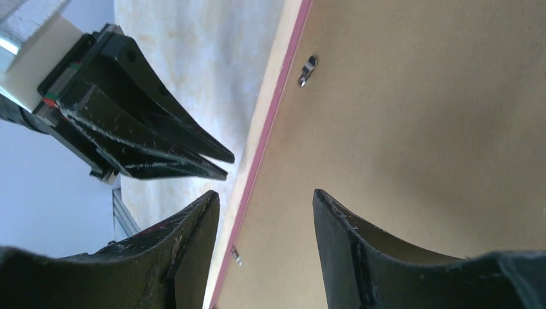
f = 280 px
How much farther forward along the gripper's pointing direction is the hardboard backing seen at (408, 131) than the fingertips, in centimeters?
3.2 centimeters
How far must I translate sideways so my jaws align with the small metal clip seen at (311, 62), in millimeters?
32 millimeters right
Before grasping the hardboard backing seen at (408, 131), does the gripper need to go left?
no
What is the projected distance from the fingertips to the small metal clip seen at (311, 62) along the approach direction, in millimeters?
99 millimeters
